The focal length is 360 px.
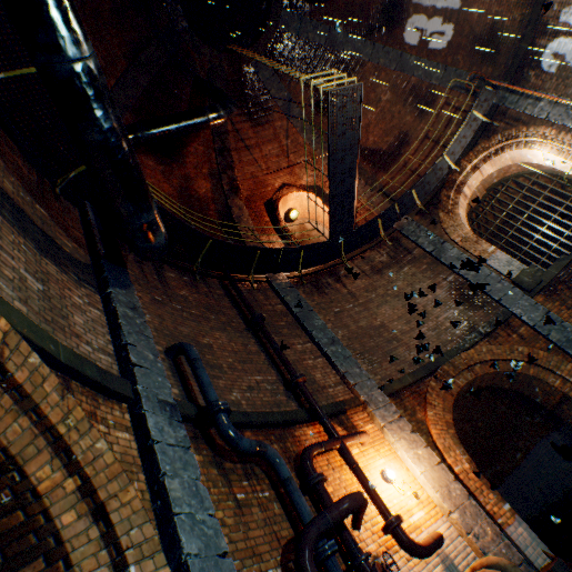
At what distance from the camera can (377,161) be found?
14.6 m

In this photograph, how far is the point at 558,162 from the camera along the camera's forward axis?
10.6m

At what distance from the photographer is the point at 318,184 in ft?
48.8

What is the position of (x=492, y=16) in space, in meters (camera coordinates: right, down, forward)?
(6.92, -9.03, 11.25)

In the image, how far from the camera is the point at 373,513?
19.7 feet

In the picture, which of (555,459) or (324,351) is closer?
(324,351)

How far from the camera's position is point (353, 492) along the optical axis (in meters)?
4.54

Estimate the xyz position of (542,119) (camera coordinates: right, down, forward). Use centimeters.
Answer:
(818, -530, 1064)

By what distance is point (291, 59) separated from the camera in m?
14.6

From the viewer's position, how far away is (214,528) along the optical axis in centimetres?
367

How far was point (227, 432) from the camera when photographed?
190 inches

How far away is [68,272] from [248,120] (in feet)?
38.5

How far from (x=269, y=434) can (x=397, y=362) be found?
4670 mm

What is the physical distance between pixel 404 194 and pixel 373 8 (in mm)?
7504

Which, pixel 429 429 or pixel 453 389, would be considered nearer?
pixel 429 429

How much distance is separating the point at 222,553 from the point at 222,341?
15.1 feet

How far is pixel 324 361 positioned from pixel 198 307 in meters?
3.41

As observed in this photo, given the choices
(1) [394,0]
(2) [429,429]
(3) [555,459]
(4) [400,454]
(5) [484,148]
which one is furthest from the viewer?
(1) [394,0]

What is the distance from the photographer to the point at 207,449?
4944 mm

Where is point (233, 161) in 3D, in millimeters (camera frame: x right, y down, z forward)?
(-2000, -4899, 14093)

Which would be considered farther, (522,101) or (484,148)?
(484,148)

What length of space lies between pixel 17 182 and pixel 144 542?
5.15 meters

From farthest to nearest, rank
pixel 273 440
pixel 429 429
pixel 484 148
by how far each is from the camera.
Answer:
1. pixel 484 148
2. pixel 429 429
3. pixel 273 440
